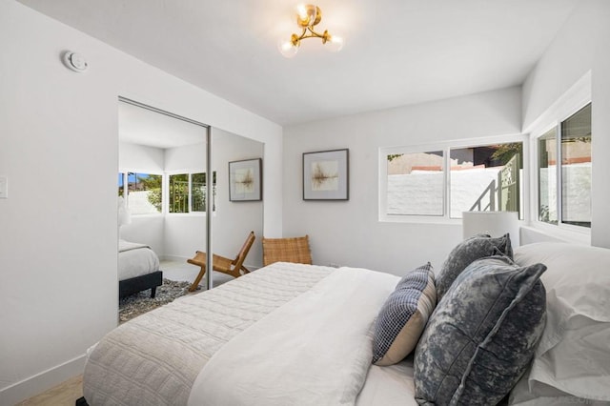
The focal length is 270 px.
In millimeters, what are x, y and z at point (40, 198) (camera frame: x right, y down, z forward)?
(-1788, -29, 1802)

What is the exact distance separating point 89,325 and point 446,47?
354cm

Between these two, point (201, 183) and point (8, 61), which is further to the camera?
point (201, 183)

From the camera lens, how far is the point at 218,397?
0.89m

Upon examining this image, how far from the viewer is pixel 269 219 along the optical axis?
13.2ft

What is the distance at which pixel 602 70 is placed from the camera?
137 centimetres

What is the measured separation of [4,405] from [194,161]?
2.24 meters

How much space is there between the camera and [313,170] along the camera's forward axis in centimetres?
402

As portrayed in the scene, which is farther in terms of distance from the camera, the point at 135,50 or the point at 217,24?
the point at 135,50

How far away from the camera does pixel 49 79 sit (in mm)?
1833

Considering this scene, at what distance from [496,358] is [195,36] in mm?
2523

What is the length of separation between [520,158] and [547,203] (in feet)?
2.42

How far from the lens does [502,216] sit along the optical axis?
84.4 inches

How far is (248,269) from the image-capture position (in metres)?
3.71

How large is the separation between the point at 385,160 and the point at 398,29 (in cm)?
190

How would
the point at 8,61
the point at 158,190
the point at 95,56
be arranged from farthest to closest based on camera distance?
the point at 158,190
the point at 95,56
the point at 8,61

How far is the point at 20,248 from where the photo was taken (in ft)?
5.62

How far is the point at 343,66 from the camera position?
8.09 ft

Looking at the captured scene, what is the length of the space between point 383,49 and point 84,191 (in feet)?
8.51

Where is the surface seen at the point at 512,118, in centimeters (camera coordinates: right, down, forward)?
(224, -91, 288)

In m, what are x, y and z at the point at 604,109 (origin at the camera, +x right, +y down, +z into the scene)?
(1.51, -0.47, 1.35)

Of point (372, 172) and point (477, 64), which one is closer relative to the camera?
point (477, 64)

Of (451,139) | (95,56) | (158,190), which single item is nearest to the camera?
(95,56)
